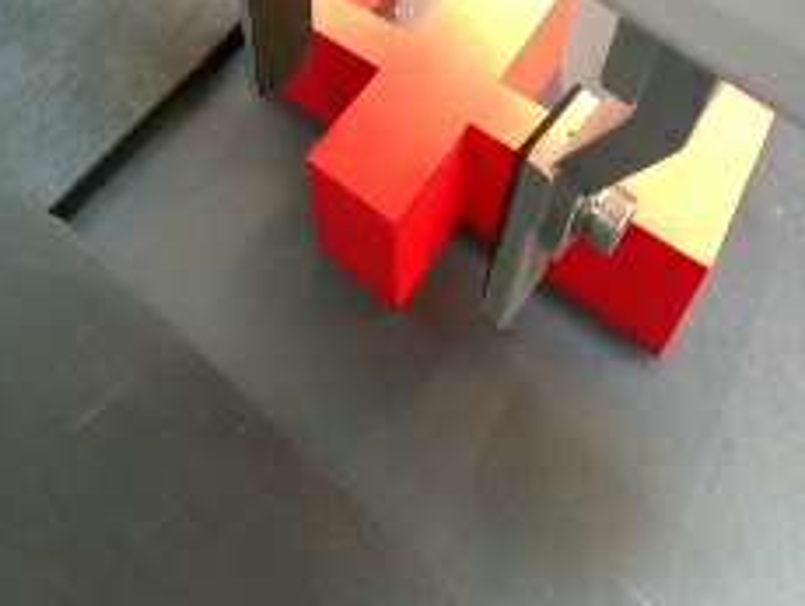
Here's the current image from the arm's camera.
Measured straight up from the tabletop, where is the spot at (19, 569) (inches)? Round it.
2
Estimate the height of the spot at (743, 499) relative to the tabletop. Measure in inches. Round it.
0
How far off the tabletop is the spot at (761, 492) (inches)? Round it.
0
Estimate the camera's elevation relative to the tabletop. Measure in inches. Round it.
5
